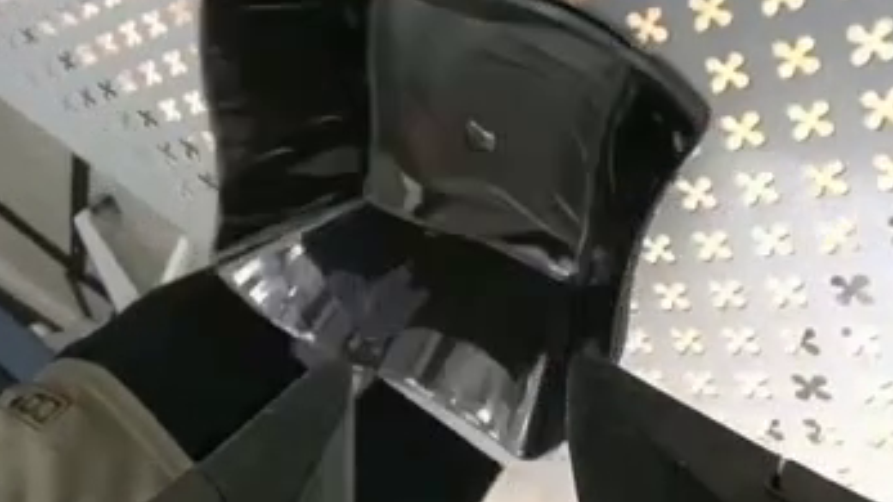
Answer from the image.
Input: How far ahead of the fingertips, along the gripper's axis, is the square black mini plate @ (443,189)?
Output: 8.2cm
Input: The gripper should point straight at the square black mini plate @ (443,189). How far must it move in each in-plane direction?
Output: Left: 0.1cm, up: 0.5cm
